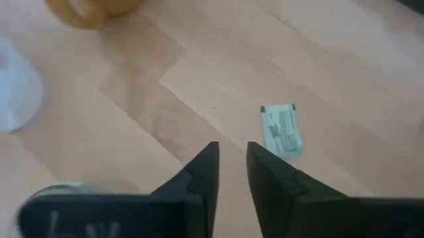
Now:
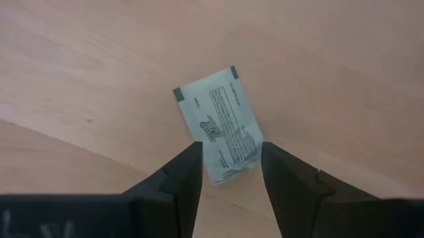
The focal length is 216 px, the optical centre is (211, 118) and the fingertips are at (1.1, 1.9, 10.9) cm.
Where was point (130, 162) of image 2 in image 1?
[228, 136]
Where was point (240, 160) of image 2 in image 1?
[287, 150]
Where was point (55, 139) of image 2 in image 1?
[195, 113]
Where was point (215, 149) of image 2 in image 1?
[274, 141]
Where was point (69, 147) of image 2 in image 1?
[200, 119]
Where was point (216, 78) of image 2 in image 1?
[284, 107]
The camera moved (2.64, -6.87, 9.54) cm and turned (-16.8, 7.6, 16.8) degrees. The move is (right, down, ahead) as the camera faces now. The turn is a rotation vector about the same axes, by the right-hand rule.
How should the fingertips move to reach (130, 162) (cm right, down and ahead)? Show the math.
In image 1: (228, 136)
Lens distortion: small
Without the rotation = (228, 136) rotated by (16.8, -7.6, -16.8) degrees = (195, 71)
Parallax in y = 71 - 162 = -91 px
Pixels from centre = 71 - 118 = -47 px
Depth = (focal length × move down - pixels from centre × move ahead) / parallax = (216 × (-6.87) - (-47) × 9.54) / (-91) = (-1483.92 - (-448.38)) / (-91) = -1035.54 / (-91) = 11.4 cm
Right of the camera = (x - centre x) × depth / focal length = (130 - 211) × 11.4 / 216 = -4.3 cm
Down from the camera = (y - centre y) × depth / focal length = (162 - 118) × 11.4 / 216 = 2.3 cm
From the fingertips = (right, down, depth) - fingertips = (-4.3, 2.3, 11.4) - (1.1, 1.9, 10.9) = (-5.4, 0.4, 0.5) cm
Would the fingertips close on that exact spot? no
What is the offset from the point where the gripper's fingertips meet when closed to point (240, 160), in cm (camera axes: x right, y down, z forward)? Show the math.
In image 1: (287, 150)
Lens distortion: small
Without the rotation = (287, 150) rotated by (16.8, -7.6, -16.8) degrees = (254, 68)
Parallax in y = 68 - 160 = -92 px
Pixels from centre = 68 - 118 = -50 px
Depth = (focal length × move down - pixels from centre × move ahead) / parallax = (216 × (-6.87) - (-50) × 9.54) / (-92) = (-1483.92 - (-477)) / (-92) = -1006.92 / (-92) = 10.9 cm
Right of the camera = (x - centre x) × depth / focal length = (240 - 211) × 10.9 / 216 = 1.5 cm
Down from the camera = (y - centre y) × depth / focal length = (160 - 118) × 10.9 / 216 = 2.1 cm
From the fingertips = (right, down, depth) - fingertips = (1.5, 2.1, 10.9) - (1.1, 1.9, 10.9) = (0.4, 0.2, 0.0) cm
Would the fingertips close on that exact spot? yes
